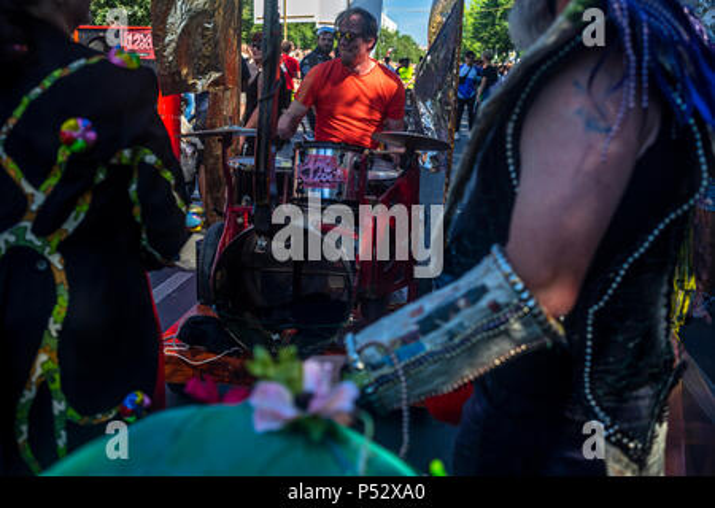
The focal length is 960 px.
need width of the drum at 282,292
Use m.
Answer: ~0.57 metres
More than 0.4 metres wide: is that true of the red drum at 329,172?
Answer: no
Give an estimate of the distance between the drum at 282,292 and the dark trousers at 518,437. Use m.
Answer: ~2.24 metres
